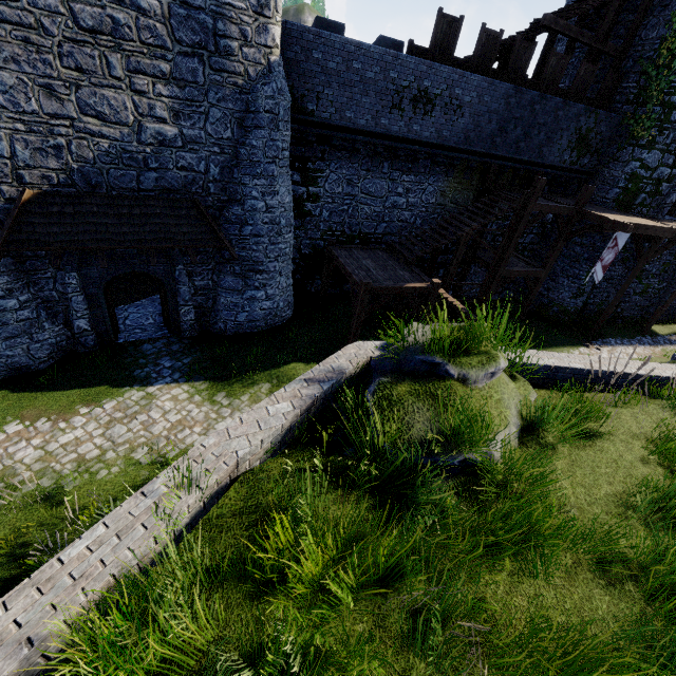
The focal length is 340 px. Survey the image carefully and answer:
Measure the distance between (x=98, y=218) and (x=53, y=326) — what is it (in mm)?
4097

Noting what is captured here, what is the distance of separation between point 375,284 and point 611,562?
9.62 m

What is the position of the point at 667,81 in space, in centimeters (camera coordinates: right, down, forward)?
(1485, -1156, 1526)

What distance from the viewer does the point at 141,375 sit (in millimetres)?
11352

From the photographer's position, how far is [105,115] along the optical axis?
8.98m

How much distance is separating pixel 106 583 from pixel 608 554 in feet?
16.3

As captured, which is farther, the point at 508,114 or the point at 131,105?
the point at 508,114

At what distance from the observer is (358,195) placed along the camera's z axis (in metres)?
15.4

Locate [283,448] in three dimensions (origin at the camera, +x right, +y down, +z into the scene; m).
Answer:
(-0.79, 1.60, 4.89)

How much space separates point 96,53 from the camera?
8.30 metres

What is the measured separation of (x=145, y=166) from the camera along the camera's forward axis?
32.8 feet

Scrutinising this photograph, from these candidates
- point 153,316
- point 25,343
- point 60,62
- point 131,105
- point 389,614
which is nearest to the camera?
point 389,614

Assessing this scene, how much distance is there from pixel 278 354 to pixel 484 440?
9.59m

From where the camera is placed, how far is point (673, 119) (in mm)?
15422

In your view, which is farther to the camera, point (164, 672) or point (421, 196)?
point (421, 196)

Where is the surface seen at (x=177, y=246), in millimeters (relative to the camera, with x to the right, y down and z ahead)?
(-5086, -2904, 10742)

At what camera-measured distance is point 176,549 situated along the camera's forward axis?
320 centimetres

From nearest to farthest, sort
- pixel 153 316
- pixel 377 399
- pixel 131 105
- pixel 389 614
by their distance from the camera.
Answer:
1. pixel 389 614
2. pixel 377 399
3. pixel 131 105
4. pixel 153 316

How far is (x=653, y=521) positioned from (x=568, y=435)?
1220 millimetres

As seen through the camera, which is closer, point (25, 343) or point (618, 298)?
point (25, 343)

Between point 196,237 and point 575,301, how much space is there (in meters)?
19.3

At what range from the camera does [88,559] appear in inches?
115

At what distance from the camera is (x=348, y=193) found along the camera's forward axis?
599 inches
